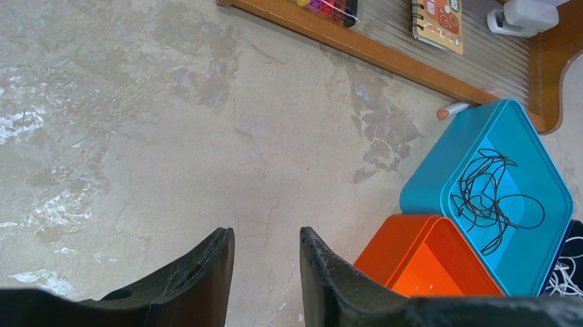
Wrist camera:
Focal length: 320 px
Input: Lateral shift needed to align the end effector with the orange tray located at column 433, row 277?
Output: 18.1 cm right
Input: The gripper needs to line up with the blue tray located at column 527, row 255; what side-to-side move does that take?
Output: 31.7 cm right
Input: Depth to the orange tray located at column 433, row 277, please.
Output: approximately 36.4 cm
